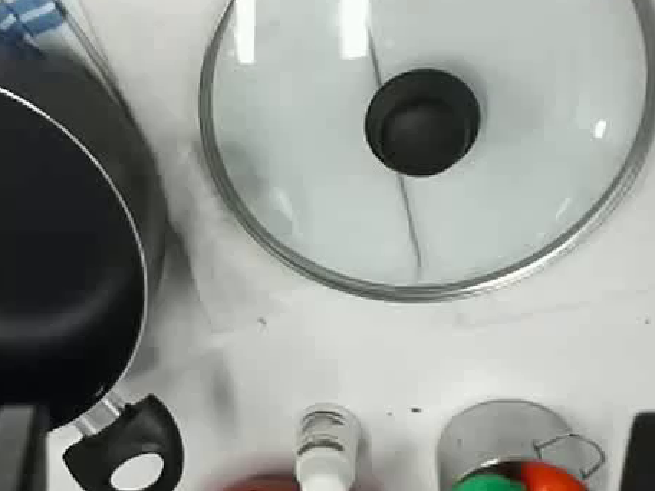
Input: Camera-to-white bottle located at x=328, y=452 range?
Output: Approximately 68.5 cm
Input: distance from camera to pixel x=134, y=490?
Output: Approximately 68.2 cm
Input: If I'm looking through this camera, how far away is pixel x=428, y=65?
Output: Approximately 61.6 cm
